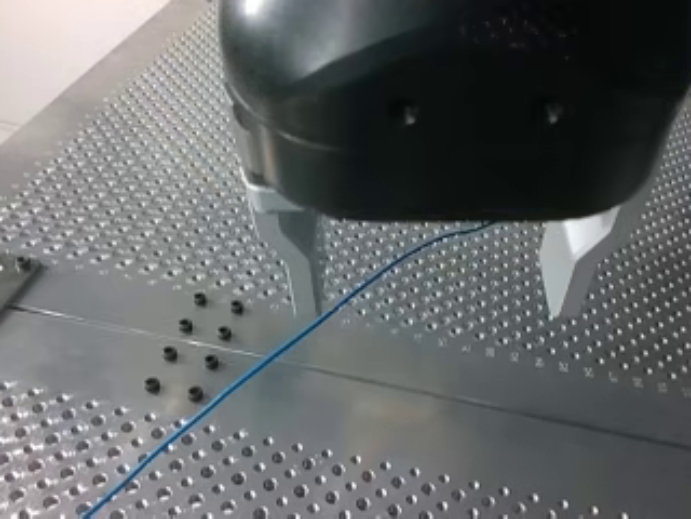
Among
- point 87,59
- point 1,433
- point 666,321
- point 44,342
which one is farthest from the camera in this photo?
point 87,59

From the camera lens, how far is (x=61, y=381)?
45.9cm

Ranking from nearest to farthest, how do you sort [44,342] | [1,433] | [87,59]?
1. [1,433]
2. [44,342]
3. [87,59]

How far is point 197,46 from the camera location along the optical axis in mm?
891

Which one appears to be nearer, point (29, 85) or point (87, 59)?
point (87, 59)

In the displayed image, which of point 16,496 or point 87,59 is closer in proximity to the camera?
point 16,496

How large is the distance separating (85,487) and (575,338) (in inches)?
15.12

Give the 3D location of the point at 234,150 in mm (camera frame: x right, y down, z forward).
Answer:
(-117, -115, 709)

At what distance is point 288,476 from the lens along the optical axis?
421 millimetres

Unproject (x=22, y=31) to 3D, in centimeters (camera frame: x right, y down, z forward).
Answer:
(-80.1, -56.6, 170.8)

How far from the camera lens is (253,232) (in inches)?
23.90

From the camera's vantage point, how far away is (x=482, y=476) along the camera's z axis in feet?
1.417

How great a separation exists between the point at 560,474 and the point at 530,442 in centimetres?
3.0

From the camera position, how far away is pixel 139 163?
26.38 inches

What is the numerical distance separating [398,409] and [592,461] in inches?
5.56

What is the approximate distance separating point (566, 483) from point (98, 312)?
0.363 meters

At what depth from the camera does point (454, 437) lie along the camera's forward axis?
453mm

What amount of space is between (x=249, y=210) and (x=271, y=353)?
0.182 meters

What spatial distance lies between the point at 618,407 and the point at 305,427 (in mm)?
240

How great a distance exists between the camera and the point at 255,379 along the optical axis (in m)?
0.476

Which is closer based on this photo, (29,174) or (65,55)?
(29,174)

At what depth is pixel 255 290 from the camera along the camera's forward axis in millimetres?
547

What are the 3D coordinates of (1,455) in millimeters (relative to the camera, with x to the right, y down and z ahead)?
(-210, 120, 413)
